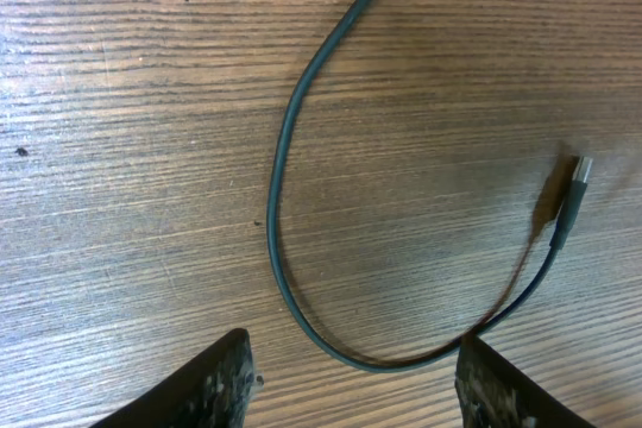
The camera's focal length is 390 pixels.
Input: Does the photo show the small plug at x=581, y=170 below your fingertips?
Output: no
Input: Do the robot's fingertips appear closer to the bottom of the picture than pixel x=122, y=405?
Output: no
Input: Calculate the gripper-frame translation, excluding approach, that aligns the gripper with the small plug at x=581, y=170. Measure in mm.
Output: 116 millimetres right, 5 millimetres up
